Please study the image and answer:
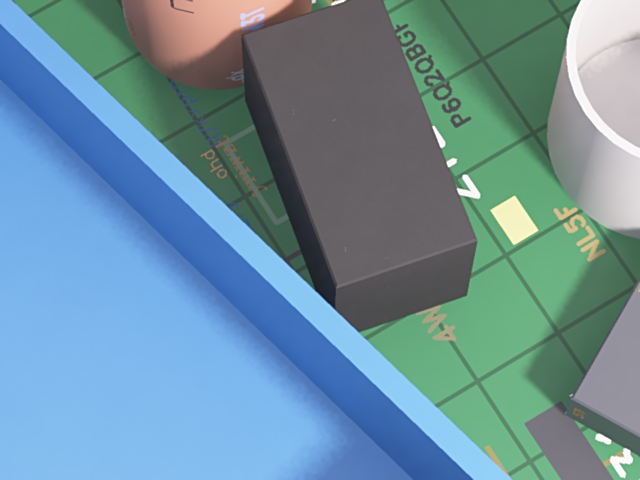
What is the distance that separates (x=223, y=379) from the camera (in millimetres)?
940

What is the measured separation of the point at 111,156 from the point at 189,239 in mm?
40

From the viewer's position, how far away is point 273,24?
3.010ft

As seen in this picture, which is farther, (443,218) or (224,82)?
(224,82)

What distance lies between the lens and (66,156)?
3.173 ft

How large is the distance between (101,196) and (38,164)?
0.027 meters

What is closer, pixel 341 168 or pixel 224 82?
pixel 341 168

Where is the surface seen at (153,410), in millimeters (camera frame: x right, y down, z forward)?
(-59, 61, 937)

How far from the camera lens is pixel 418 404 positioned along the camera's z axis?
0.863 m

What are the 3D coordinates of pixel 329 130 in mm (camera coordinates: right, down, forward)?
(3, -38, 905)

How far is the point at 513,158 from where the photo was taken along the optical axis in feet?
3.185

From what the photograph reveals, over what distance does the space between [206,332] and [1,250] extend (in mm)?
81

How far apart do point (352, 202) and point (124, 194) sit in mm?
101

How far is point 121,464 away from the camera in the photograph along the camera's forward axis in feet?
3.052

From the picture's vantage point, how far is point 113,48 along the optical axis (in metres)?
0.984

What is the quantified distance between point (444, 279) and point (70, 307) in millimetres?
137

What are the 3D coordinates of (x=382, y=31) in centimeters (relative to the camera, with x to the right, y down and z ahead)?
(2.2, -7.3, 91.6)

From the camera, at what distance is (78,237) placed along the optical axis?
957 millimetres

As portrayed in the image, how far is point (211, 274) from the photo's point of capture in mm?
939

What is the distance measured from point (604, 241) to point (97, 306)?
187 millimetres
